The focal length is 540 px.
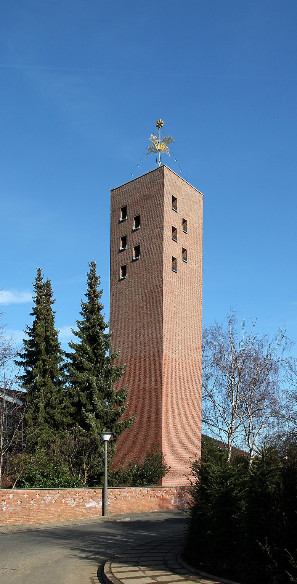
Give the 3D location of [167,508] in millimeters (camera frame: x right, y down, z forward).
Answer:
(934, 10399, 25960)

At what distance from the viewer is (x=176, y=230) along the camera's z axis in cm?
3209

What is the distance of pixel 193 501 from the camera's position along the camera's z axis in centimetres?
1073

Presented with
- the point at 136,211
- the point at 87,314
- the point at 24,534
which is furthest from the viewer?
the point at 136,211

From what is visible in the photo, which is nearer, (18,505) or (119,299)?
(18,505)

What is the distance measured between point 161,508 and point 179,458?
3.75m

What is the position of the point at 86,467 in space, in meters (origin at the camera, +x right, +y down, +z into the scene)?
(-2.74, 7.77, 24.00)

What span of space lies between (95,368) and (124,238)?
397 inches

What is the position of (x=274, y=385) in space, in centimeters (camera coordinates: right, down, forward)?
(840, 626, 3605)

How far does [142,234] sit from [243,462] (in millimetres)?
22713

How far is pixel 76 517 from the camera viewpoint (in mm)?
20621

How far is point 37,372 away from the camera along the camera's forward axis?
26.0 m

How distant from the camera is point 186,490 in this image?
87.4 feet

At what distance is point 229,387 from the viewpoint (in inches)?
1460

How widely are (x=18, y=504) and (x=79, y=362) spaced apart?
8.98m

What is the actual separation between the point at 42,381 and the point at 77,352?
2.16 metres

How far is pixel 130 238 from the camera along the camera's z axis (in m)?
32.9

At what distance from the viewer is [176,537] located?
563 inches

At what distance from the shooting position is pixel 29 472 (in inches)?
870

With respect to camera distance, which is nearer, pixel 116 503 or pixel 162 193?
pixel 116 503

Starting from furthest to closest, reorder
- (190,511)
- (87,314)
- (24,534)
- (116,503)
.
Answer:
(87,314)
(116,503)
(24,534)
(190,511)

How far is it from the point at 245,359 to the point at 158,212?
12.0 m

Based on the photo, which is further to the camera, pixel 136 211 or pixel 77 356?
pixel 136 211
